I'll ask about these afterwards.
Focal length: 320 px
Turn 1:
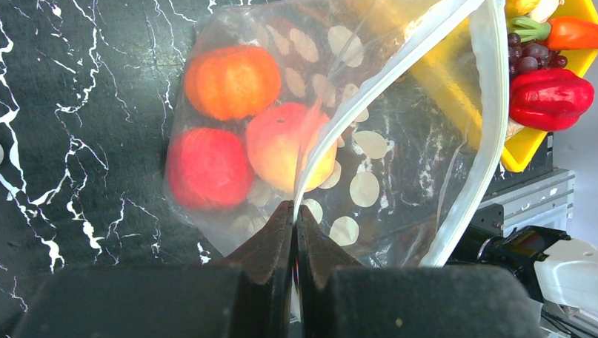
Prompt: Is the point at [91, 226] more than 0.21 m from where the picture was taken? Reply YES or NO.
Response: YES

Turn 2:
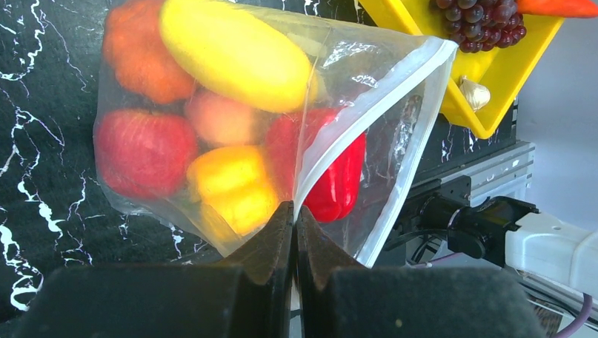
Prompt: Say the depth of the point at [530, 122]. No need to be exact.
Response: 0.61 m

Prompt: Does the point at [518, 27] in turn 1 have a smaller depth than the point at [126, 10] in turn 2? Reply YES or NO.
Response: NO

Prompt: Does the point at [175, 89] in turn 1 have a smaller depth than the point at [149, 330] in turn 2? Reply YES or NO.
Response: NO

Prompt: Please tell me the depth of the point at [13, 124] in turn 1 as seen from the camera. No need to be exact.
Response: 0.27 m

